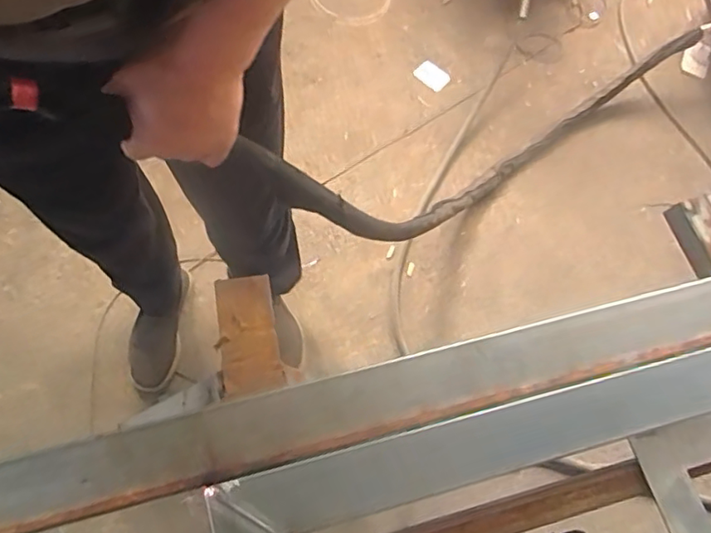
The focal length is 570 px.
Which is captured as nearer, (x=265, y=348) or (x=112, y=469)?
(x=112, y=469)

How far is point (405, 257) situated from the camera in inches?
50.40

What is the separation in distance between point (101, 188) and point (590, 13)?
4.734 ft

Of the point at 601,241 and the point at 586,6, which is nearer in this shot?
the point at 601,241

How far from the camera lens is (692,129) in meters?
1.513

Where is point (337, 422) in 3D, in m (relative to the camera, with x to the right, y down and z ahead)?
(-0.014, 0.098, 0.361)

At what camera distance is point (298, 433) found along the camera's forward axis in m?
0.357

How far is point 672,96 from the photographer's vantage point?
154.2cm

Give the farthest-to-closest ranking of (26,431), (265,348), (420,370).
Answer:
(26,431) > (265,348) > (420,370)

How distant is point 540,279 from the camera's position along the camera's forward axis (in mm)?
1291

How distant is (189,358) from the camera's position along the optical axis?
114.9cm

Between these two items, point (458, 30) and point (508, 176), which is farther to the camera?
point (458, 30)

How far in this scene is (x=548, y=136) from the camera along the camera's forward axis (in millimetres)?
1434

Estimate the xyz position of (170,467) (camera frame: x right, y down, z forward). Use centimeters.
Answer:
(-11.3, 12.0, 33.4)

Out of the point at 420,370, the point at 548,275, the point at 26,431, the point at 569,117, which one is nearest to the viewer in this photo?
the point at 420,370

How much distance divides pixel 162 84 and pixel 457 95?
3.698ft

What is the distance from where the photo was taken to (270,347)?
486 mm

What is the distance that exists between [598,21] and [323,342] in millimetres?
1157

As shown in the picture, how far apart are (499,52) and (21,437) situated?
140.1 cm

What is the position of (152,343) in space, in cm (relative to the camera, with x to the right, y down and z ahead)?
(-40.7, 15.3, 108.9)

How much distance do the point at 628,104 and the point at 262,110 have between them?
1224mm

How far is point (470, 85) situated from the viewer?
4.751 feet

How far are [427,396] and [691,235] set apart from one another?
0.961 feet
